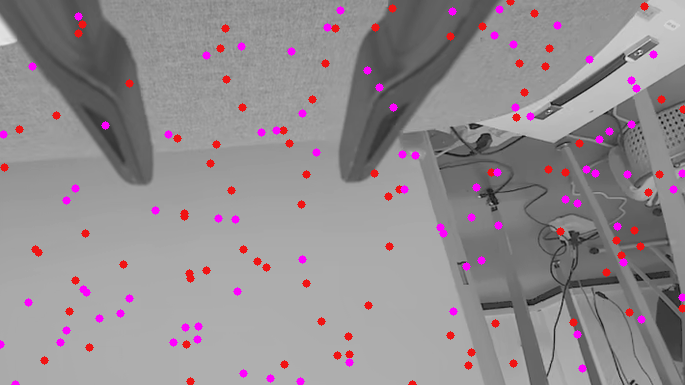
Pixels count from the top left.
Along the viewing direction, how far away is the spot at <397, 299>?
605 mm
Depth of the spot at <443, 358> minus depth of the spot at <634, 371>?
-1479 mm
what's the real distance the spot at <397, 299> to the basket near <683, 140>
895 mm
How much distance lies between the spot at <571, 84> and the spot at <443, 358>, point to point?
447 mm
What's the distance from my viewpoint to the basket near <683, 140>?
1136 mm
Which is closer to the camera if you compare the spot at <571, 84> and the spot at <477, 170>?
the spot at <571, 84>
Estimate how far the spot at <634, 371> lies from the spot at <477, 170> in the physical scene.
1363 mm
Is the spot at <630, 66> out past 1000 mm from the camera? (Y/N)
N
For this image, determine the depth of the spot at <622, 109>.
1147 mm
